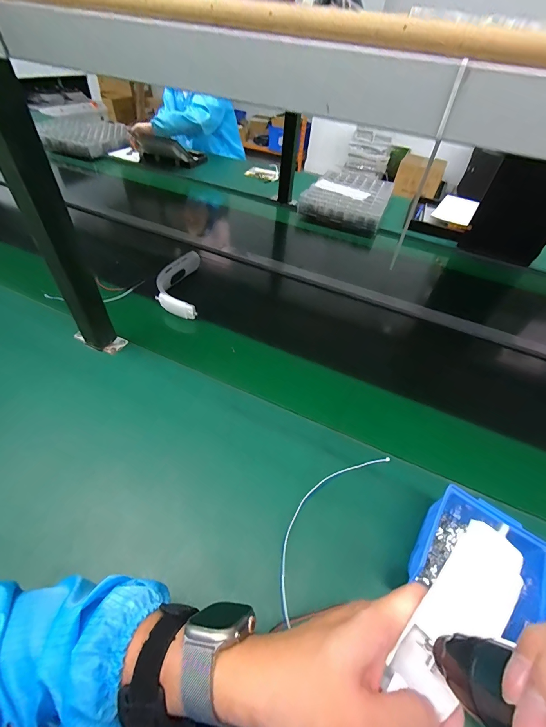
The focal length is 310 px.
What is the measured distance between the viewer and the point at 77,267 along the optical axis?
0.49m

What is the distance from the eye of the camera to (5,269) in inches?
34.19

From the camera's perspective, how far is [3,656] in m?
0.22

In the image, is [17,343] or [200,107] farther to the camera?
[200,107]

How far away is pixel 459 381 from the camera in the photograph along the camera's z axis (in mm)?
854

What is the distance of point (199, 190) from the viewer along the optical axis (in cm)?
157.5

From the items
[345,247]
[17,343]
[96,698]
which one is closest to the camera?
[96,698]

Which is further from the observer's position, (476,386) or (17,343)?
(476,386)

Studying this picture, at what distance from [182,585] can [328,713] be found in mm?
239

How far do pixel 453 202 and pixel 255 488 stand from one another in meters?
1.35

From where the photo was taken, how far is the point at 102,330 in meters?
0.58

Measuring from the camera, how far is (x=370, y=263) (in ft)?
3.90

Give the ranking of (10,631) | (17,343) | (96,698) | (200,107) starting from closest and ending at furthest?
(96,698) < (10,631) < (17,343) < (200,107)

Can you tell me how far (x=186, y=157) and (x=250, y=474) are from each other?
1.47 metres

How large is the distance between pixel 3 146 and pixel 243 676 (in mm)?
563

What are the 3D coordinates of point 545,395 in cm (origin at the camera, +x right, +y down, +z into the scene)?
(60.3, 7.2, 67.8)

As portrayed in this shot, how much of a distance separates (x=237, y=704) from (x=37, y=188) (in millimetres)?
561

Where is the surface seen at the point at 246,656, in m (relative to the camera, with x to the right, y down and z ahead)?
(-0.017, 0.189, 0.198)

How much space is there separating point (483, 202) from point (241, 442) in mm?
1078

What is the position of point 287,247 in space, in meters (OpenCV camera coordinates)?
(0.061, -0.499, 1.309)

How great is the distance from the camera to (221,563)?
0.37 metres

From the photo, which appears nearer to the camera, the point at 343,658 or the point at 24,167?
the point at 343,658

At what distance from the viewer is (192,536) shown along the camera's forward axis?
0.38 meters
